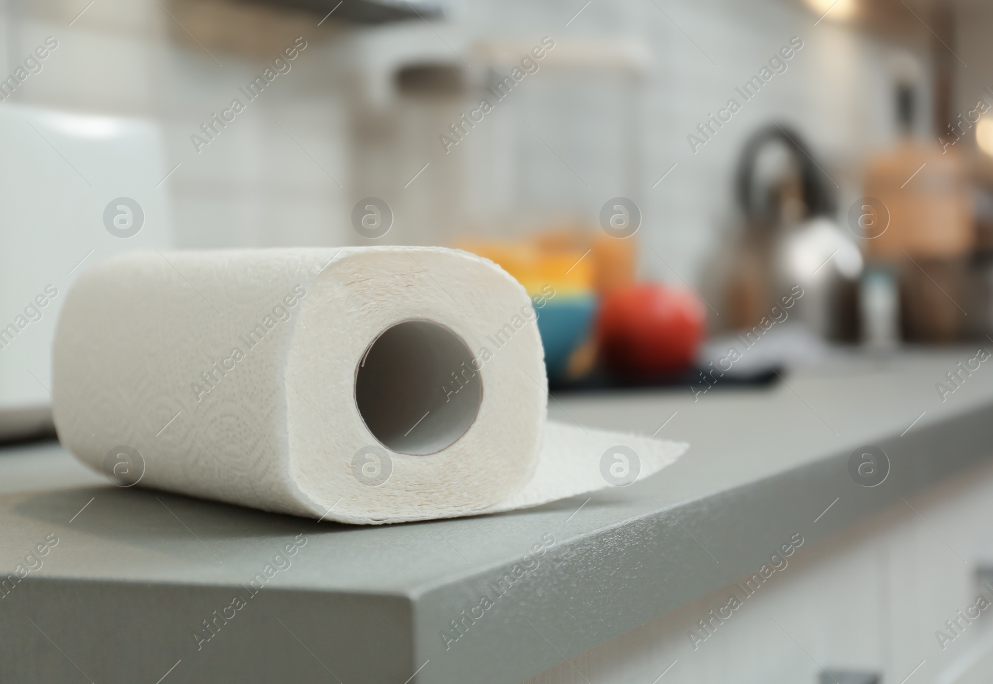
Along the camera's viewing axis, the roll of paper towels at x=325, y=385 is 59.2 cm out.
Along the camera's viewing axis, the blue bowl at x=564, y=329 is 97.6 cm out.
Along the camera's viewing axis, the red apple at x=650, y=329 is 103.6 cm out.
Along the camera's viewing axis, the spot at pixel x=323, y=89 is 102.6 cm out.
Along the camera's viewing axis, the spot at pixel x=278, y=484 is 58.7 cm out.
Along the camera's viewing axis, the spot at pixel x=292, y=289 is 58.9 cm out.
